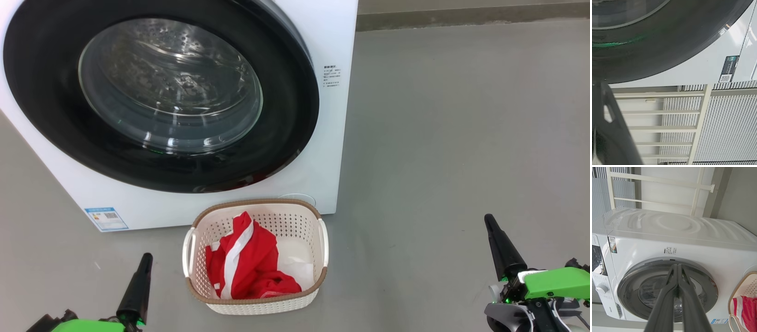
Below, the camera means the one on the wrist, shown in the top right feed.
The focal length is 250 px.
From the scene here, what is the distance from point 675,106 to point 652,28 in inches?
57.97

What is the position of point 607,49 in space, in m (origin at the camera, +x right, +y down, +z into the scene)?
(-0.114, -0.059, 0.429)

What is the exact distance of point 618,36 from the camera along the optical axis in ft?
1.415

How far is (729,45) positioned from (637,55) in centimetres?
17.5

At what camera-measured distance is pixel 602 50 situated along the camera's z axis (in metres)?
0.428

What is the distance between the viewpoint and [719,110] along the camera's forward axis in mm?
2119

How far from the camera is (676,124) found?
1.983 metres

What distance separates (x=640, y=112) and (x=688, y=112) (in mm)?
334

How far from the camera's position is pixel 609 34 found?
16.82 inches

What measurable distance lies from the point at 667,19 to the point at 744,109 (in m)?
1.841

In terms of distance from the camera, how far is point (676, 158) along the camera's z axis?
215.0 cm

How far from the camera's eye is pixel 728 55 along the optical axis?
521 mm

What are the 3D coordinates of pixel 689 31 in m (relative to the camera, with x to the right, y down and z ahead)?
(0.024, -0.083, 0.422)

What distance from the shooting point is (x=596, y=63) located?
1.405ft

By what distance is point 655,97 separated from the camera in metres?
1.796

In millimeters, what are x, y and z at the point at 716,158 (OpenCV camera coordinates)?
(357, 675, 2496)
